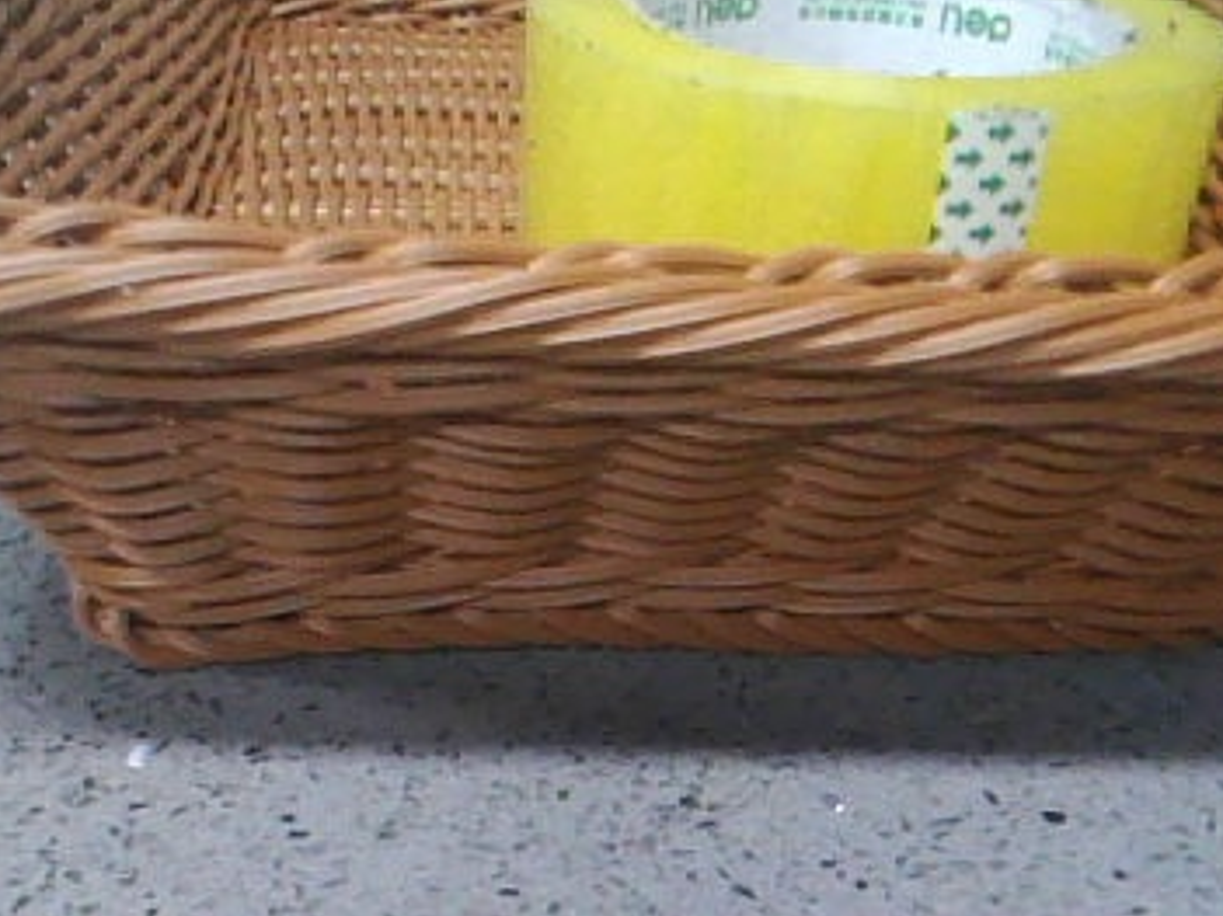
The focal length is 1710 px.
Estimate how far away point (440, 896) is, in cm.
19.8
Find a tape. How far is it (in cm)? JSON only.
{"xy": [872, 102], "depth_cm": 23.4}
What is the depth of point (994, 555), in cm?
21.9
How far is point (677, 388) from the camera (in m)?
0.184
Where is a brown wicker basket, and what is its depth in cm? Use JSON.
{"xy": [656, 444], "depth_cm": 19.5}
